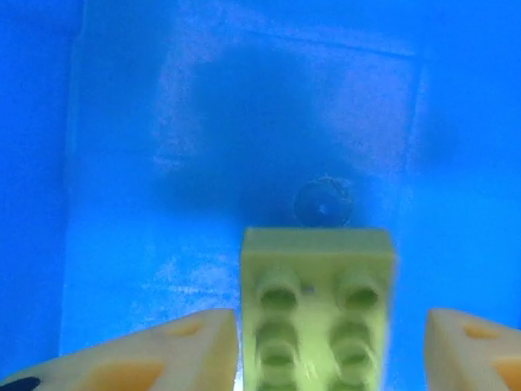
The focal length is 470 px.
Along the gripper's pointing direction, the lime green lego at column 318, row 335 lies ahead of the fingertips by 0.9 centimetres.
